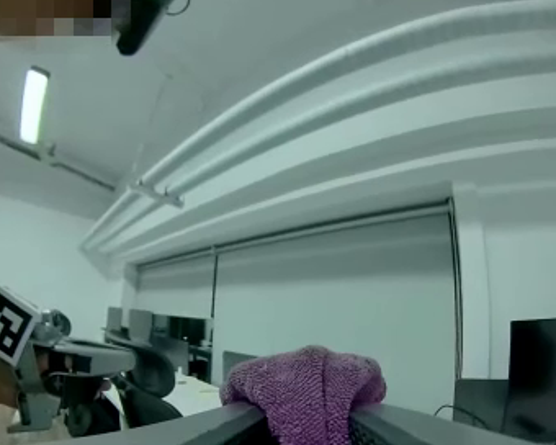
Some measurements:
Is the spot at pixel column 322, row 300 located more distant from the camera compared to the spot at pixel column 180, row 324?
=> No
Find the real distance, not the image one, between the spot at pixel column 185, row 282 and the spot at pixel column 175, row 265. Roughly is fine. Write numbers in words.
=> One foot
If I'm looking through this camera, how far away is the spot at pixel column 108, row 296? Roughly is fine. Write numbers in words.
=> Ten feet
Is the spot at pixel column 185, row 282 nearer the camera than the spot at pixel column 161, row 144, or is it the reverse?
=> The spot at pixel column 185, row 282
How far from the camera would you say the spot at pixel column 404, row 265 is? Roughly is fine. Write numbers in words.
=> Four feet
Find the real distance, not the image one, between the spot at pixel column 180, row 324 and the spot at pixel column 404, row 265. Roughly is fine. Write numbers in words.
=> Six feet
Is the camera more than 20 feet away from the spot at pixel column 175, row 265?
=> No
